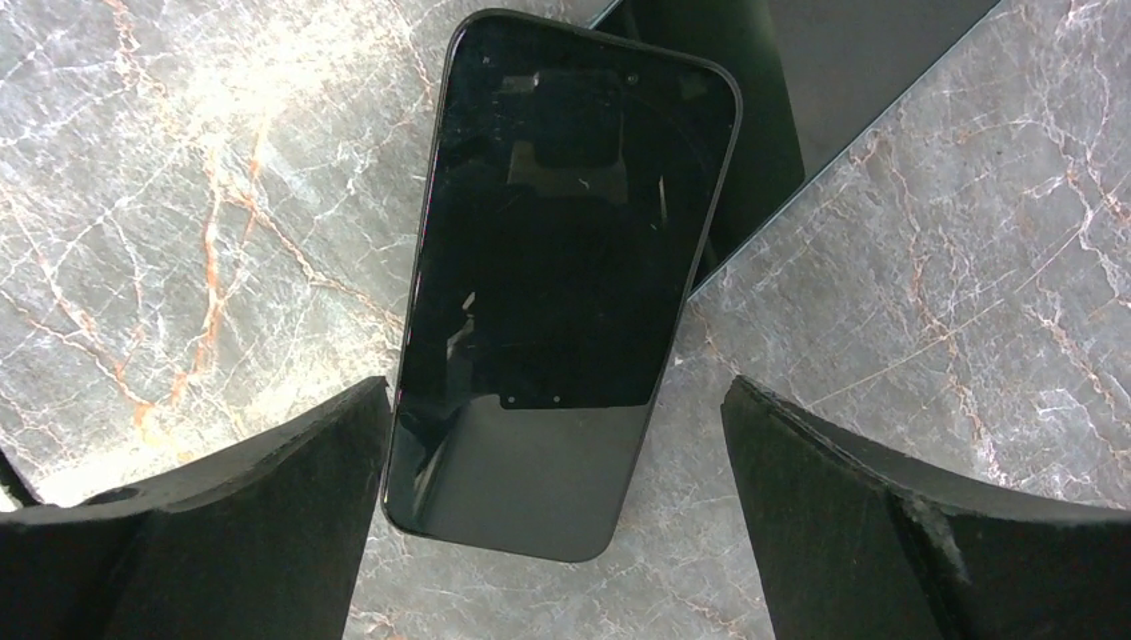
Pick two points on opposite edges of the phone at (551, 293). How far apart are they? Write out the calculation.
True size ≈ 7.0 cm
Edges: (416, 261), (676, 324)
Size in the image = √((676 - 416)² + (324 - 261)²) = 268 px
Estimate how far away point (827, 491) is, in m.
0.091
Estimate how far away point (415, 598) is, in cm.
18.7
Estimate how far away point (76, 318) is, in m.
0.160
